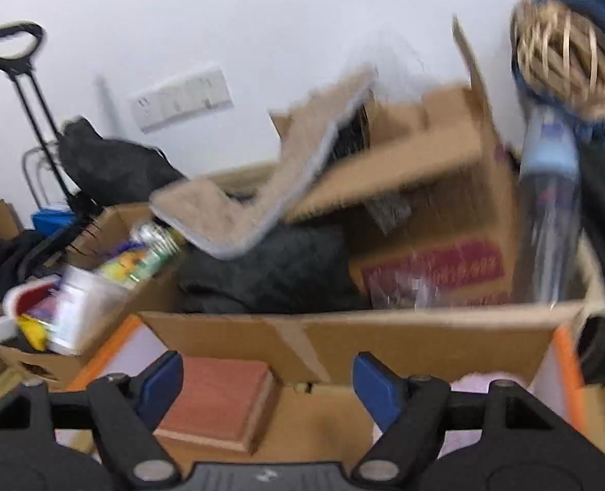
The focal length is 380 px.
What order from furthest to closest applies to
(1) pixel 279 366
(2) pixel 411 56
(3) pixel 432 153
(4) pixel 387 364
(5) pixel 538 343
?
(2) pixel 411 56
(3) pixel 432 153
(1) pixel 279 366
(4) pixel 387 364
(5) pixel 538 343

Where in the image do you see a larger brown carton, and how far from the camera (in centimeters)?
(427, 216), 38.1 centimeters

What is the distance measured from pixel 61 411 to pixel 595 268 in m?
0.384

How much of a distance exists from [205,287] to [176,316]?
5.5 cm

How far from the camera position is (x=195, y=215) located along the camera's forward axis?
43.2 centimetres

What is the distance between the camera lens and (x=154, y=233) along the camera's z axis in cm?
51.6

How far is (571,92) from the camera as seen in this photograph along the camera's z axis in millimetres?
445

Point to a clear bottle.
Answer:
(550, 216)

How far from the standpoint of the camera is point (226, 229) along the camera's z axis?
0.396 m

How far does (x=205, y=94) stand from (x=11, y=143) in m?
0.739

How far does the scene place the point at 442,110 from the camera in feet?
1.819

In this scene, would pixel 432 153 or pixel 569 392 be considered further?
pixel 432 153

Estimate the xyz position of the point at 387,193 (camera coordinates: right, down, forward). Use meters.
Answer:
(0.089, -0.055, 0.394)

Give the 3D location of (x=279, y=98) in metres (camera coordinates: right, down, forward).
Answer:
(-0.043, -0.302, 0.747)

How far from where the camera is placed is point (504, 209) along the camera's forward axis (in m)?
0.348

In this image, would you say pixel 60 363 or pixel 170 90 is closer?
pixel 60 363

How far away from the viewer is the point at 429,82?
0.593 meters

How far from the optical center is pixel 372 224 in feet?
1.355

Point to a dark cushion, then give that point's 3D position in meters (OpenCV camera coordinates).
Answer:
[272, 272], at (-0.024, 0.022, 0.309)

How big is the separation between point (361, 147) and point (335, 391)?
32.1 centimetres
